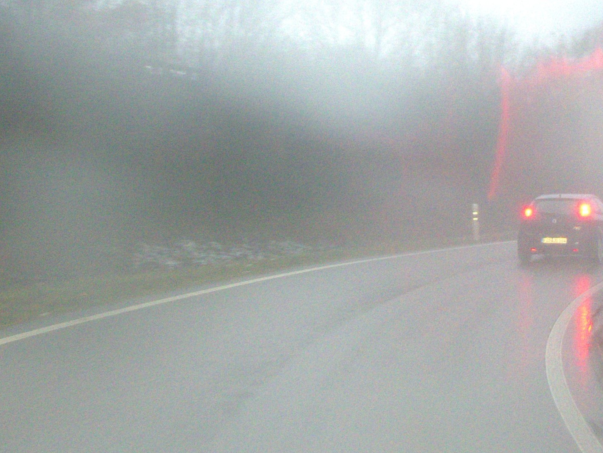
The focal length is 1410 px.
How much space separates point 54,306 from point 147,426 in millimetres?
7727

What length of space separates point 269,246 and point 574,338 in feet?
72.9

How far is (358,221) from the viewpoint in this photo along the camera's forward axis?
4581cm

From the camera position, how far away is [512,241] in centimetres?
2821

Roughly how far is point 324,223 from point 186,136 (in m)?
8.90

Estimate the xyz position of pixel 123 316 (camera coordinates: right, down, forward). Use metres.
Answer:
(-2.08, 1.04, 16.38)

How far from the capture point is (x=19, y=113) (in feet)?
91.8

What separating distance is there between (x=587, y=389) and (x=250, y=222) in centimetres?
2835

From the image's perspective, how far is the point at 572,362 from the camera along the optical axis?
1316cm

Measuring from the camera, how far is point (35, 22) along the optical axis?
102 feet

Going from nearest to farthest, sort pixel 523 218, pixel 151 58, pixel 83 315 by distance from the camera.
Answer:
pixel 83 315, pixel 523 218, pixel 151 58

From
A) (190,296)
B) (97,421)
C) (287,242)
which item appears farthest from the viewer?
(287,242)

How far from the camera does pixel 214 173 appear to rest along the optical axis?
36348 mm

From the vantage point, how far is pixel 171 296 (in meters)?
18.3

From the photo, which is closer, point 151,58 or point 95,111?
point 95,111

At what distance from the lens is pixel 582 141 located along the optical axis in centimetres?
1276

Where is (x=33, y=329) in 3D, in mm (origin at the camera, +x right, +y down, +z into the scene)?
(-2636, 1009, 13803)

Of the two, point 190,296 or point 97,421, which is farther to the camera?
point 190,296

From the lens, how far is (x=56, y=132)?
2852 centimetres

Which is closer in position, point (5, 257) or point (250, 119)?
point (5, 257)

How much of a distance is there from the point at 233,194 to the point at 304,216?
3.98 metres

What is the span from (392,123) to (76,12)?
23039 mm

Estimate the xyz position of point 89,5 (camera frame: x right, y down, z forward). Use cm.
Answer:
(-445, -462, 2947)
